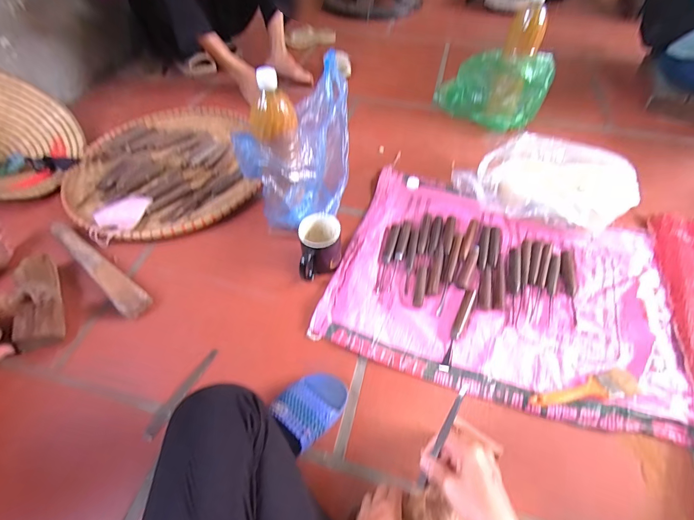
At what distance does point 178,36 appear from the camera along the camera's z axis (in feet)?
3.289

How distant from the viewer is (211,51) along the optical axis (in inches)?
42.57

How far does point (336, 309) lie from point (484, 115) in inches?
29.44

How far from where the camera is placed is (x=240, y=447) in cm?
40.1

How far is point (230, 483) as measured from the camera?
15.10 inches

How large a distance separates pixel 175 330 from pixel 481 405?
552 mm

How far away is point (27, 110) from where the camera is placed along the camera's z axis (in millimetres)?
992

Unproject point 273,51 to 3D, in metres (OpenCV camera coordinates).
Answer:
(-0.249, -0.712, 1.212)

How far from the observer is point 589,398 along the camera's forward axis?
0.552m

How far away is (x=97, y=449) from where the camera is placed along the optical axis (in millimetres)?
556

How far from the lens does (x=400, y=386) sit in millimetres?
590

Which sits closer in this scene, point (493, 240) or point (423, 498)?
point (423, 498)

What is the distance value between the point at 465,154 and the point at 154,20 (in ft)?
3.454

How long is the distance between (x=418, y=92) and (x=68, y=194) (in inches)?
42.05

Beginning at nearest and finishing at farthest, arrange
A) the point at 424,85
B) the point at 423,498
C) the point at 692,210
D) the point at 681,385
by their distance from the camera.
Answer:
the point at 423,498 < the point at 681,385 < the point at 692,210 < the point at 424,85

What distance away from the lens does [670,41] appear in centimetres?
101.6

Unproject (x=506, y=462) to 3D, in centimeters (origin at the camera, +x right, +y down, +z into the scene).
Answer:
(23.4, 29.8, 52.2)

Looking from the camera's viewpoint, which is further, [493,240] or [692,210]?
[692,210]

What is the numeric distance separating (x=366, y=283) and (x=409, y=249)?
0.419 feet

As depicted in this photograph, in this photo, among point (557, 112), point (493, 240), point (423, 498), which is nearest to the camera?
point (423, 498)

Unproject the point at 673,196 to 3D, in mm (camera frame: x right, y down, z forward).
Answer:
(789, -153, 858)

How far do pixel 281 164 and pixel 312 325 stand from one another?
0.309 metres

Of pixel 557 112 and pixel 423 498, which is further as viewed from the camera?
pixel 557 112
